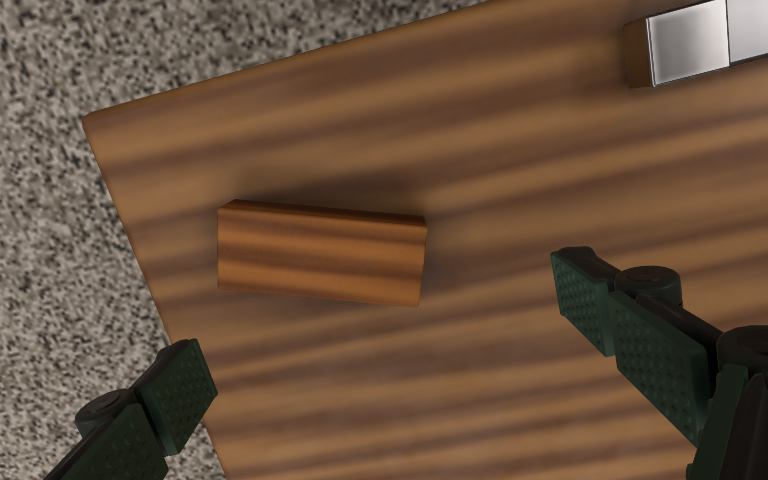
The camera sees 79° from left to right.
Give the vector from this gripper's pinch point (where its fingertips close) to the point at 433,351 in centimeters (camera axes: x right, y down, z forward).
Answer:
(3.6, 4.3, 14.8)

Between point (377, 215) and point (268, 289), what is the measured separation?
0.255ft

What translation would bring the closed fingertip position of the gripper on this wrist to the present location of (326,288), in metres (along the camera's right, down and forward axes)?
(-0.031, -0.004, 0.106)

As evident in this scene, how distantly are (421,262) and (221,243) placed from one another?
0.115 metres

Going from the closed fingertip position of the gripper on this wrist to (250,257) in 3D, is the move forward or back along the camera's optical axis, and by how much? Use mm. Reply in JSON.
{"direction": "forward", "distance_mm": 102}

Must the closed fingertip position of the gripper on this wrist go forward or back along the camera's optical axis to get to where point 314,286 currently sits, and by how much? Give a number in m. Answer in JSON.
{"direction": "forward", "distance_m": 0.106}

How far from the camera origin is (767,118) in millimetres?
271

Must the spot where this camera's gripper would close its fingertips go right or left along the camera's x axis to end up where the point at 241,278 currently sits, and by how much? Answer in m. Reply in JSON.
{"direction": "left", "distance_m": 0.081}

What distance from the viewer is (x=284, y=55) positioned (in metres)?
1.058

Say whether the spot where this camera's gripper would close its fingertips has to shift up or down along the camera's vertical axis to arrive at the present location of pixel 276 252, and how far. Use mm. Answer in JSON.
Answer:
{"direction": "up", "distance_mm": 25}

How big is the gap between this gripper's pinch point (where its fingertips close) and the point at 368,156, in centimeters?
14.2

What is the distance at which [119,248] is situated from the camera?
3.906 ft

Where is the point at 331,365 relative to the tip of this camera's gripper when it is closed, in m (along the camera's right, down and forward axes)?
(-0.034, 0.054, 0.153)

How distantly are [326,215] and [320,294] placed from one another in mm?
47

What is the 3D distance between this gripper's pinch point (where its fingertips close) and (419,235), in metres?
0.105

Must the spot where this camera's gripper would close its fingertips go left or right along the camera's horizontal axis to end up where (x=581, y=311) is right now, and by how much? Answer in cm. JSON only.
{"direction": "right", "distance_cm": 6.4}

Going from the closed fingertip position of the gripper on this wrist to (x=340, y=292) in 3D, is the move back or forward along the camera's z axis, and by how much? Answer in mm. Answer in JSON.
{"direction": "forward", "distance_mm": 106}

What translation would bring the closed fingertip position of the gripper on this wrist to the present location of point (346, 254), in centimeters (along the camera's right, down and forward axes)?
(-1.9, -2.4, 10.0)

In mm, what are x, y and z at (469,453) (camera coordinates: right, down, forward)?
(62, 154, 336)

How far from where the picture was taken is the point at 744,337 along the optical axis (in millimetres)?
91
